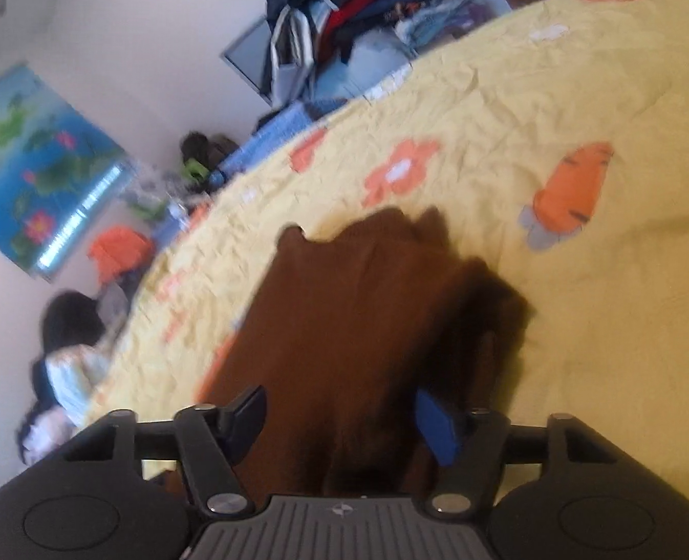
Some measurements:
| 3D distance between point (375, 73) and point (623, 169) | 69.1in |
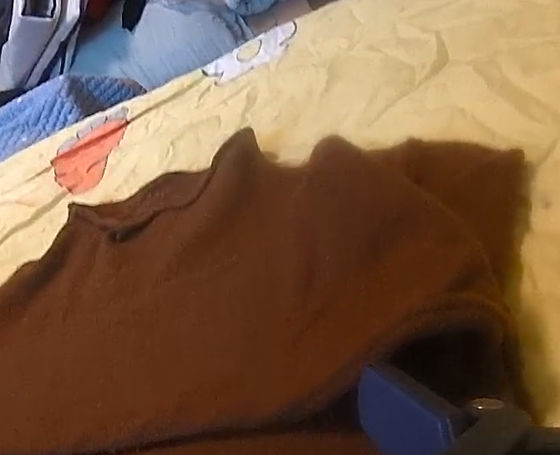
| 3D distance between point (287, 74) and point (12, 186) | 12.8in |
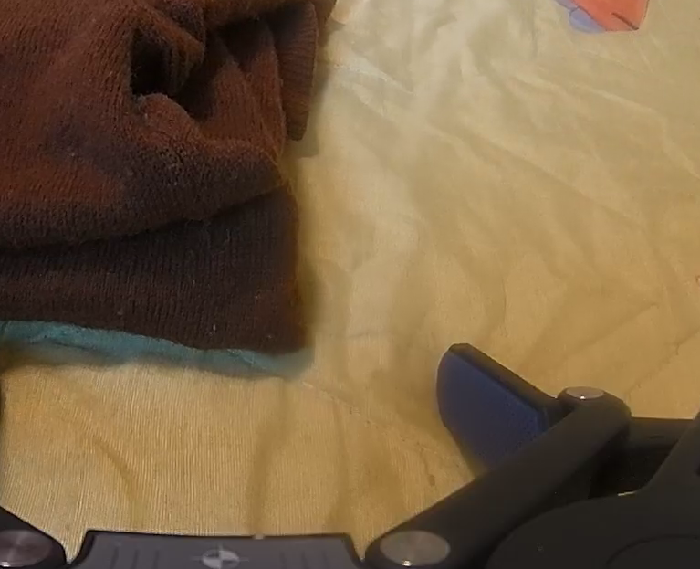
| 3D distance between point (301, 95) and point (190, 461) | 4.9in |
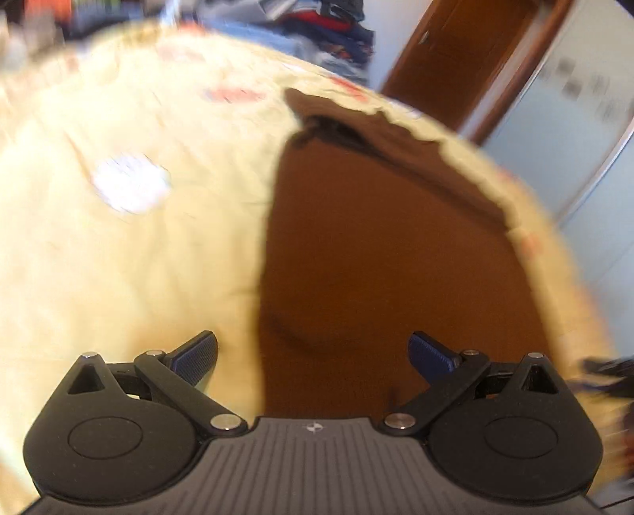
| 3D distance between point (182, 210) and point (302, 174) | 4.7in |
